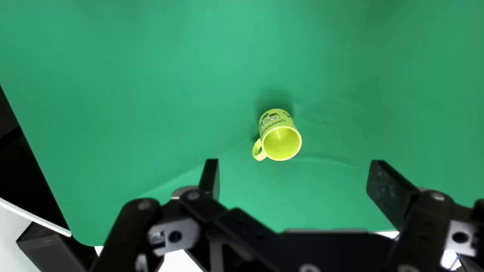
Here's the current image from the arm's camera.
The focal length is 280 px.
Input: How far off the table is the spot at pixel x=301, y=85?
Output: 0 mm
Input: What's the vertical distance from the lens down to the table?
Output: 605 mm
